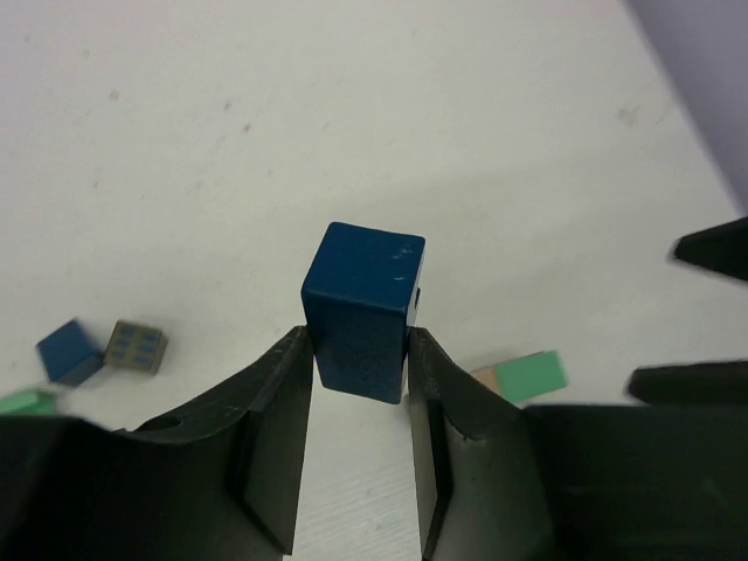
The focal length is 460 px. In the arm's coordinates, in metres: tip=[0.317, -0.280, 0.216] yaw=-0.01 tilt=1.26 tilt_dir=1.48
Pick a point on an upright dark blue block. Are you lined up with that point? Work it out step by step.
Upright dark blue block: at (364, 306)
Going straight down, the gripper lands at: (356, 359)
Offset right in the image ≈ -0.006 m
Offset up in the image ≈ 0.004 m
Image right, in the arm's axes = (cos(yaw), sin(yaw)) = (cos(-0.01), sin(-0.01)) = (1.000, -0.010)
Image up, in the arm's axes = (-sin(yaw), cos(yaw)) = (0.010, 1.000)
Move = offset right * image right + offset up * image up = -0.006 * (1.000, -0.010) + 0.004 * (0.010, 1.000) = (-0.006, 0.004) m
Goal = tip + move = (0.317, -0.280) + (-0.006, 0.004) = (0.311, -0.276) m
Length of the move = sqrt((-0.006)^2 + 0.004^2) = 0.007 m
Lined up (within 0.02 m)? 0.007 < 0.02, so yes
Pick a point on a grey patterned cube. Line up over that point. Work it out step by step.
Grey patterned cube: at (136, 346)
Going straight down, the gripper lands at: (356, 359)
Offset right in the image ≈ -0.109 m
Offset up in the image ≈ 0.043 m
Image right, in the arm's axes = (cos(yaw), sin(yaw)) = (cos(-0.01), sin(-0.01)) = (1.000, -0.010)
Image up, in the arm's axes = (-sin(yaw), cos(yaw)) = (0.010, 1.000)
Move = offset right * image right + offset up * image up = -0.109 * (1.000, -0.010) + 0.043 * (0.010, 1.000) = (-0.109, 0.044) m
Goal = tip + move = (0.317, -0.280) + (-0.109, 0.044) = (0.208, -0.236) m
Length of the move = sqrt((-0.109)^2 + 0.044^2) = 0.118 m
Lined up to begin with (within 0.02 m)? 0.118 >= 0.02, so no
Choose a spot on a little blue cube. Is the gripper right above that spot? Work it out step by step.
Little blue cube: at (69, 352)
Going straight down, the gripper lands at: (356, 359)
Offset right in the image ≈ -0.148 m
Offset up in the image ≈ 0.038 m
Image right, in the arm's axes = (cos(yaw), sin(yaw)) = (cos(-0.01), sin(-0.01)) = (1.000, -0.010)
Image up, in the arm's axes = (-sin(yaw), cos(yaw)) = (0.010, 1.000)
Move = offset right * image right + offset up * image up = -0.148 * (1.000, -0.010) + 0.038 * (0.010, 1.000) = (-0.148, 0.039) m
Goal = tip + move = (0.317, -0.280) + (-0.148, 0.039) = (0.169, -0.241) m
Length of the move = sqrt((-0.148)^2 + 0.039^2) = 0.153 m
Lined up (within 0.02 m)? 0.153 >= 0.02, so no
